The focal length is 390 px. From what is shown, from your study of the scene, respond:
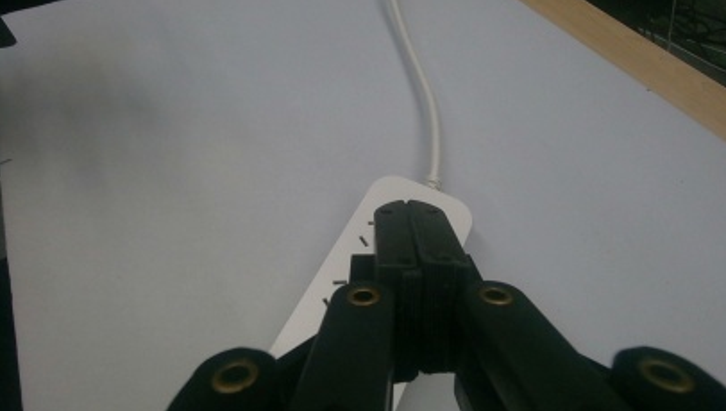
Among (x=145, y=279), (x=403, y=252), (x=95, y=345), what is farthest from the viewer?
(x=145, y=279)

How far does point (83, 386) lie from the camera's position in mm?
208

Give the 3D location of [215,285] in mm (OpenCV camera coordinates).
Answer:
(-91, 49, 241)

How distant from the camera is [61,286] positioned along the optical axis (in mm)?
237

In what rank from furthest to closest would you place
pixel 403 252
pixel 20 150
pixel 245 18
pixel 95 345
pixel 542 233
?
pixel 245 18, pixel 20 150, pixel 542 233, pixel 95 345, pixel 403 252

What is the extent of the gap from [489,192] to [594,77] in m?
0.178

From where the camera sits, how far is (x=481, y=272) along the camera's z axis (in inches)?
9.81

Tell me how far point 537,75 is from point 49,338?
413 millimetres

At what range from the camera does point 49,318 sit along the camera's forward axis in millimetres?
226

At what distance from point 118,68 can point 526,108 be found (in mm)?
360

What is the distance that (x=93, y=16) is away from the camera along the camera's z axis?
38.4 cm

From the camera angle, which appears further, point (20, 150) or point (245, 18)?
point (245, 18)

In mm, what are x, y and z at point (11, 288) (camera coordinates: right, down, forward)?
(-214, 51, 236)

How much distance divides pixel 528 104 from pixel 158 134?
30.7cm

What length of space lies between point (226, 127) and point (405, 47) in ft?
0.606

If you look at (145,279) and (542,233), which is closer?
(145,279)

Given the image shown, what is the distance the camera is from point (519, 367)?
0.053 meters

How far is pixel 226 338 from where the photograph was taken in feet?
0.732

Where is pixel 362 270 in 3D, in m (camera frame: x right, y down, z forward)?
(0.000, 0.015, 0.087)

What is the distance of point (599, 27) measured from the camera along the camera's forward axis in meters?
0.411

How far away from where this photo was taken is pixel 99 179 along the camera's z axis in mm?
281

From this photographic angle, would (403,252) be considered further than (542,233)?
No

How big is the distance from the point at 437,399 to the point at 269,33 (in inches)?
13.71
